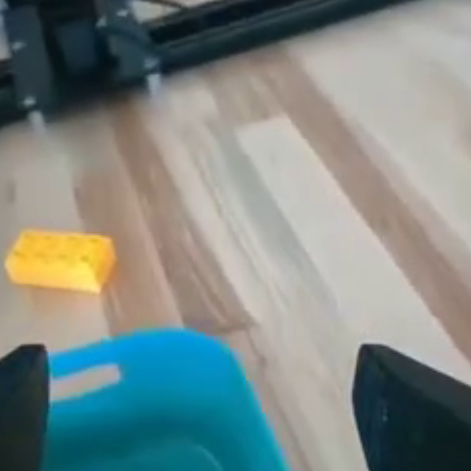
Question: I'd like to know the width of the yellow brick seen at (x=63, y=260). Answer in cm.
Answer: 3.5 cm.

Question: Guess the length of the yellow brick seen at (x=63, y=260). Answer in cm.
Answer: 7.0 cm.

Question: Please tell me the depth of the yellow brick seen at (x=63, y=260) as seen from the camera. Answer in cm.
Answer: 41.3 cm.

